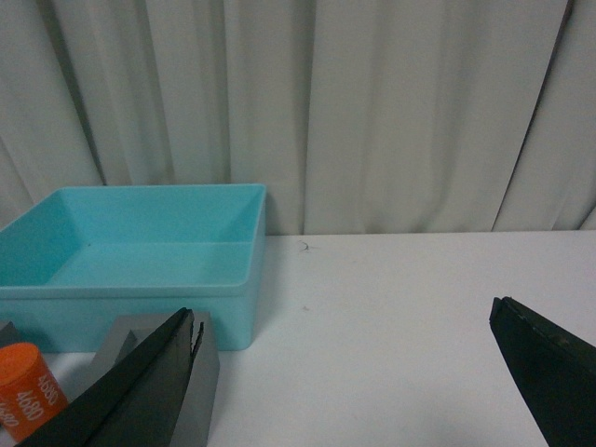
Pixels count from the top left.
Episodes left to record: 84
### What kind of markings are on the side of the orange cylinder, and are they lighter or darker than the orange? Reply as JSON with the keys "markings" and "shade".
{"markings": "rows of small repeated marks", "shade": "lighter"}

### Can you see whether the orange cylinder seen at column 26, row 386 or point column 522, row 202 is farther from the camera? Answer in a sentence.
Of the orange cylinder seen at column 26, row 386 and point column 522, row 202, the one sitting further away is point column 522, row 202.

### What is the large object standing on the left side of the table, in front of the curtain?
It is an open teal plastic bin.

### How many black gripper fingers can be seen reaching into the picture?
Two black gripper fingers can be seen.

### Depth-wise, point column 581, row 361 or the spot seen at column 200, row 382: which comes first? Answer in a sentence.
Depth-wise, of point column 581, row 361 and the spot seen at column 200, row 382, the nearer is point column 581, row 361.

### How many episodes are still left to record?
84 episodes

